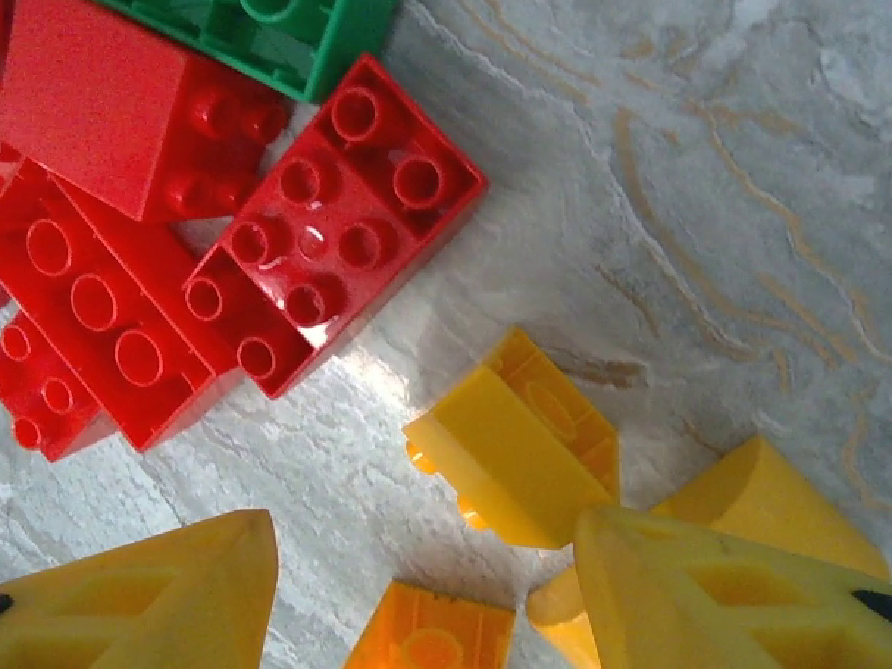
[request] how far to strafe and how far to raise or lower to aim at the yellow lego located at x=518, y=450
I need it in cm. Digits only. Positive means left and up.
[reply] (-1.4, 1.2)
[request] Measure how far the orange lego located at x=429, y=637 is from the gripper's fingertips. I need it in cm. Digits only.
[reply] 4.8
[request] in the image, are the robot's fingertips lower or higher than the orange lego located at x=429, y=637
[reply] higher
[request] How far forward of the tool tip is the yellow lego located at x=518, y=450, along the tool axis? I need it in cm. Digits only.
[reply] 0.6
